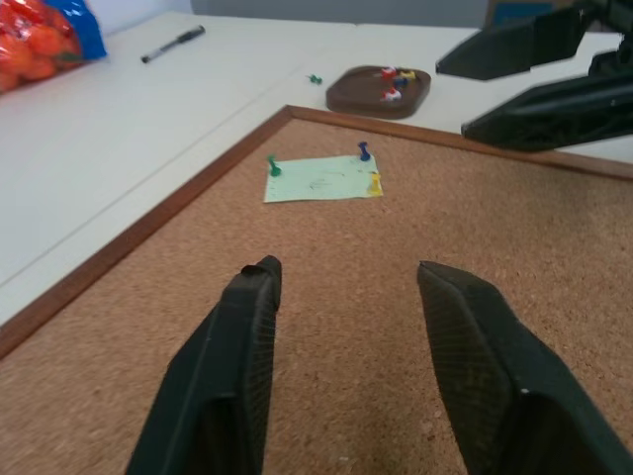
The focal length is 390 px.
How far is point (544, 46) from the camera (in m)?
0.205
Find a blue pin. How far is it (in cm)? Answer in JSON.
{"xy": [366, 157], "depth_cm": 27.7}
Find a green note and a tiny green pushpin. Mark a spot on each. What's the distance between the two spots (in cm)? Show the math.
Green note: pixel (332, 177), depth ≈ 26.6 cm
Tiny green pushpin: pixel (275, 170), depth ≈ 27.2 cm
Difference across the image ≈ 4.0 cm
Depth difference = 27.2 − 26.6 = 0.6 cm
Total distance = √(difference across the image² + depth difference²) = √(4.0² + 0.6²) = 4.0 cm
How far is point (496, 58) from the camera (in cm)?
21.4
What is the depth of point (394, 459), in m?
0.134
